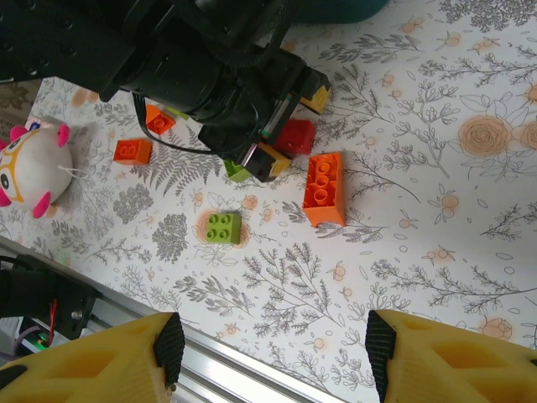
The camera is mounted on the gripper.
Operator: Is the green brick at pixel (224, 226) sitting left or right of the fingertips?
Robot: left
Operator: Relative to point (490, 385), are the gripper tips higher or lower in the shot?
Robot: higher
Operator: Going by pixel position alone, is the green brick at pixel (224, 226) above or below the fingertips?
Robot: above
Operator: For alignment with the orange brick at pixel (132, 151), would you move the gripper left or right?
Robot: left
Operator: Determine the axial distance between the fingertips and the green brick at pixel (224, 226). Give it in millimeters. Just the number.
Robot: 242
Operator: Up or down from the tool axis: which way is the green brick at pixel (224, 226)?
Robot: down
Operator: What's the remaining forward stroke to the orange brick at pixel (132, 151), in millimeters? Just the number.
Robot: 369
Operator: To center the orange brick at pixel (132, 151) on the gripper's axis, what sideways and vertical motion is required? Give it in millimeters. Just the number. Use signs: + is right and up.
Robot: [-189, -57]
